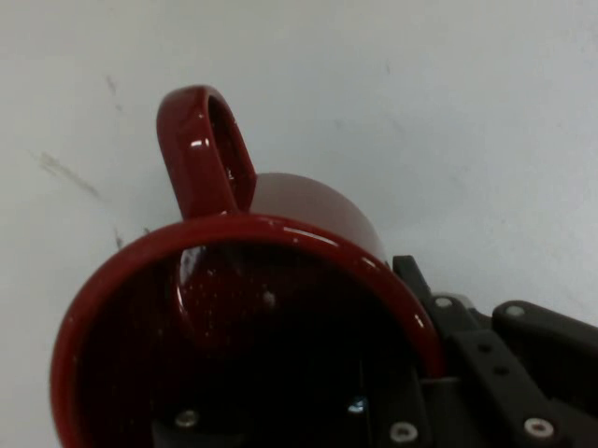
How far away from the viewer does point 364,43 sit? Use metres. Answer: 0.243 metres
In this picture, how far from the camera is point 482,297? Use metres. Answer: 0.224 metres
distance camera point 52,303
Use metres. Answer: 0.269 metres
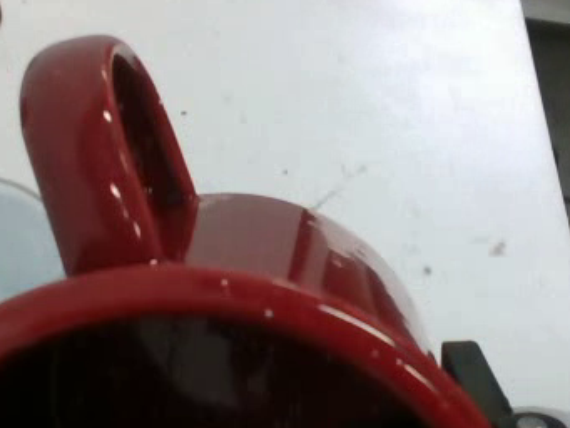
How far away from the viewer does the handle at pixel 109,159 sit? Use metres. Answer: 0.145 metres
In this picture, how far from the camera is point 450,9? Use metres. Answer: 0.693 metres
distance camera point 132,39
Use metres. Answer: 0.620 metres
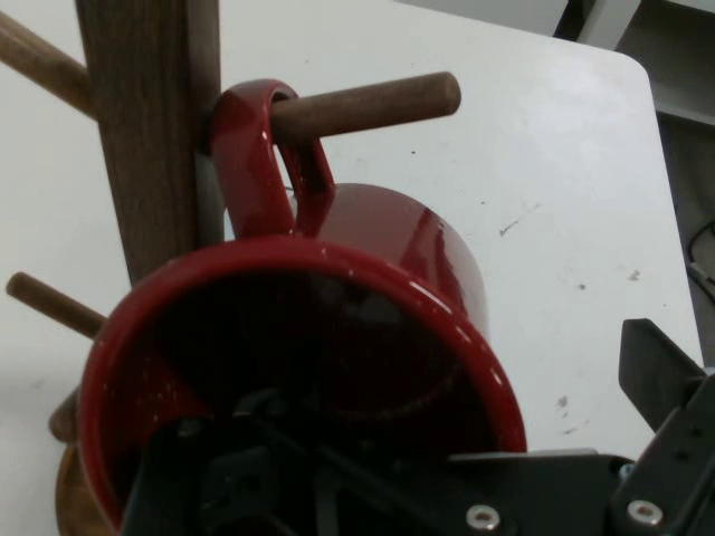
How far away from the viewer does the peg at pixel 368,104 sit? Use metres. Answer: 0.146 metres
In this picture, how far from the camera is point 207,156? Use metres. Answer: 0.166 metres
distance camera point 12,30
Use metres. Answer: 0.151 metres
